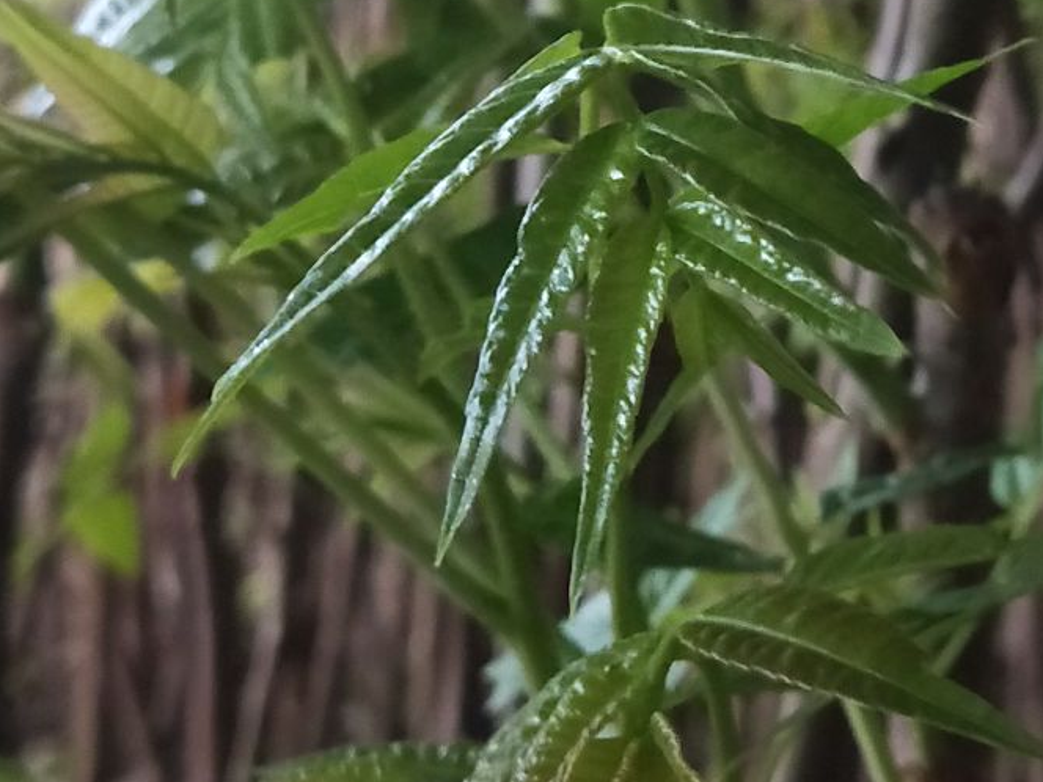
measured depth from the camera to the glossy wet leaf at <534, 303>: 0.40 m.
